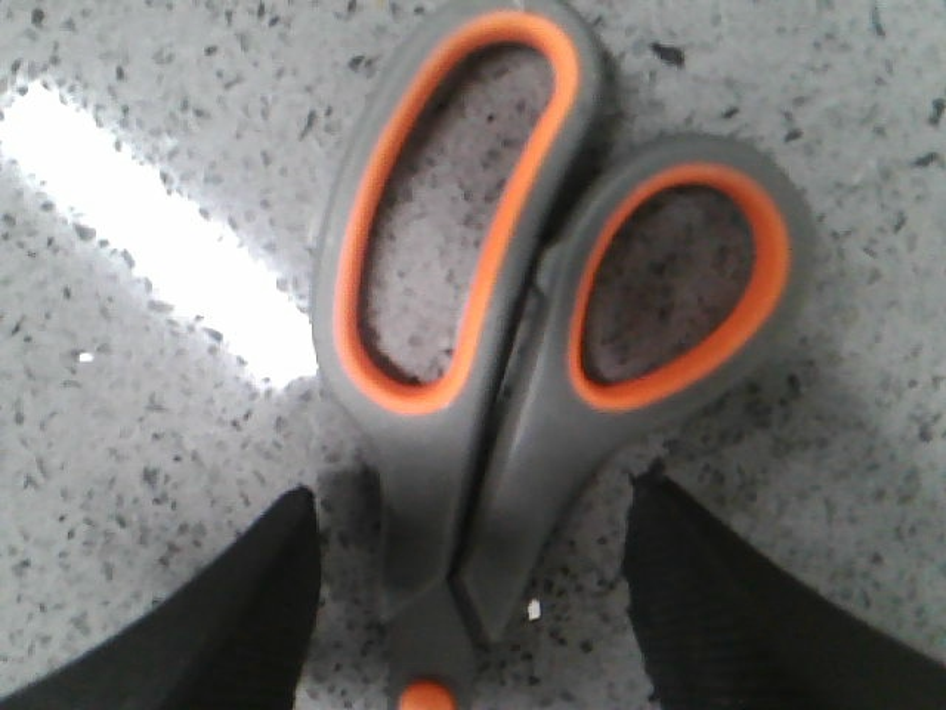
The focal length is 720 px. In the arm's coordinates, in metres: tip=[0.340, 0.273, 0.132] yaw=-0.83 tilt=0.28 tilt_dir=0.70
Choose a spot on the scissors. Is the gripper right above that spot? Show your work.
Scissors: at (478, 488)
Going straight down, the gripper lands at: (482, 529)
Error right in the picture ≈ 0.000 m
Error up in the picture ≈ 0.006 m
Picture right, in the arm's axes = (cos(yaw), sin(yaw)) = (cos(-0.83), sin(-0.83)) = (0.675, -0.738)
Picture up, in the arm's axes = (-sin(yaw), cos(yaw)) = (0.738, 0.675)
Move = error right × picture right + error up × picture up = 0.000 × (0.675, -0.738) + 0.006 × (0.738, 0.675) = (0.004, 0.004) m
Goal = tip + move = (0.340, 0.273) + (0.004, 0.004) = (0.344, 0.277) m
Length of the move = √(0.004² + 0.004²) = 0.006 m
Lined up (within 0.02 m)? 0.006 < 0.02, so yes
